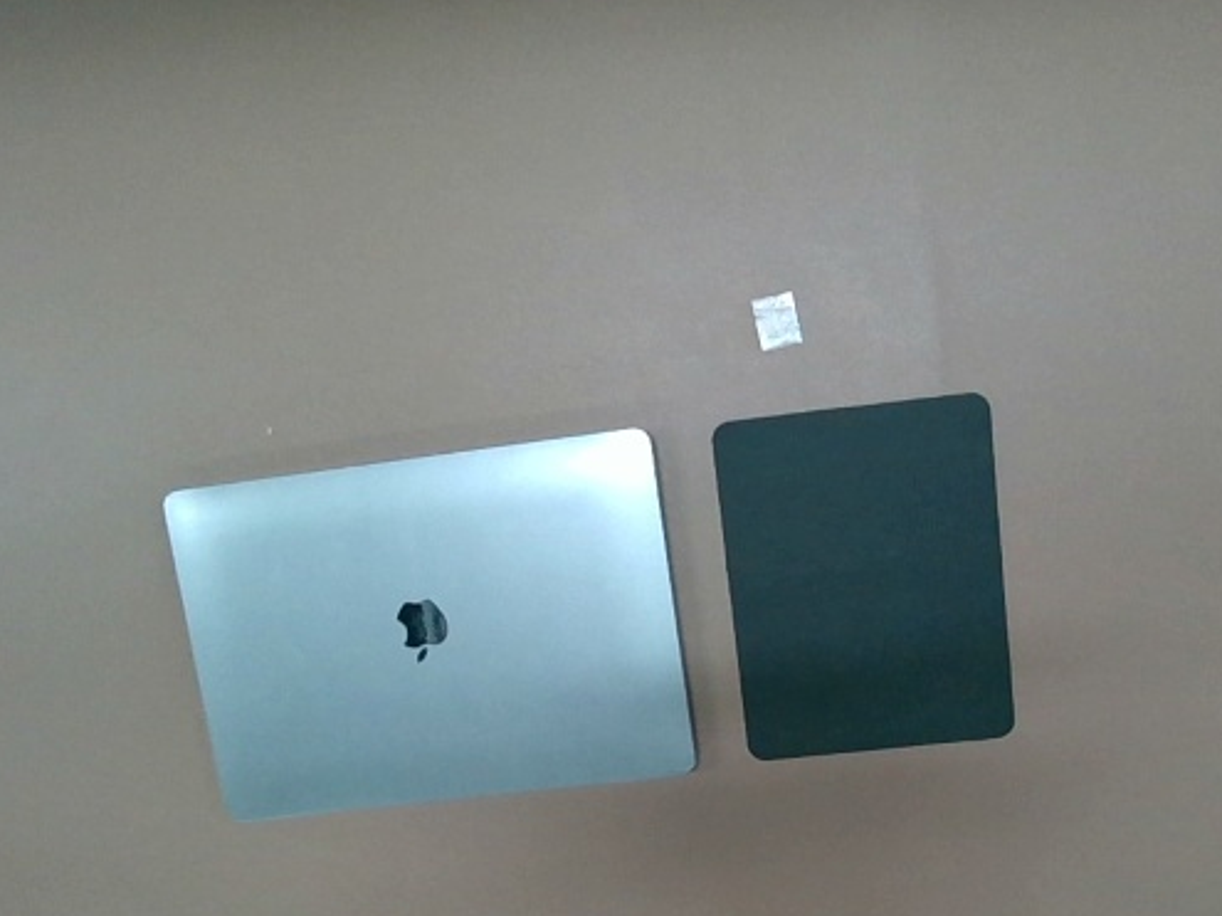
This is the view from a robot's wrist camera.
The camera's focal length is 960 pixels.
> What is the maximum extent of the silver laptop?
12.0 inches.
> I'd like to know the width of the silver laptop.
My estimate is 8.4 inches.
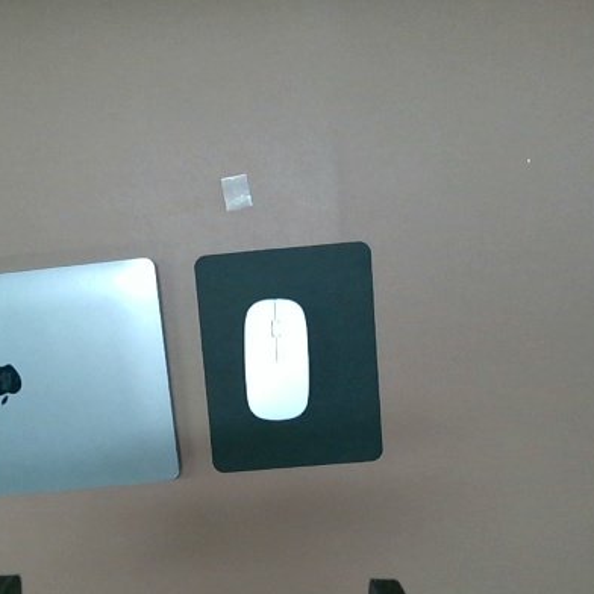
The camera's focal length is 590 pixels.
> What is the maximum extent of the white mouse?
4.5 inches.
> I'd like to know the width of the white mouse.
My estimate is 2.3 inches.
